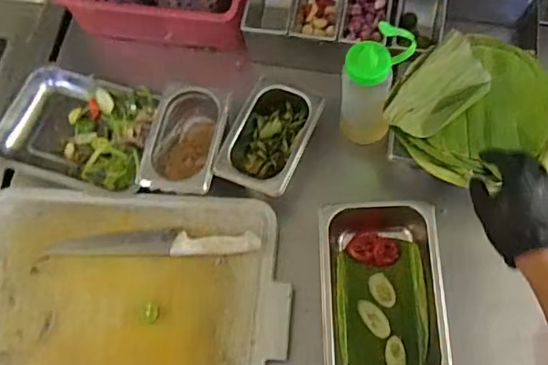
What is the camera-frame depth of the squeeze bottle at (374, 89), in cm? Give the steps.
Edges: (390, 24), (349, 141)
Real span across the view ≈ 17.5 cm
Span in the image = sqrt((390 - 349)^2 + (141 - 24)^2) = 124 px
Focal length ≈ 510 px
Distance = focal length * real span / span in the image = 510 * 17.5 / 124 = 72.0 cm
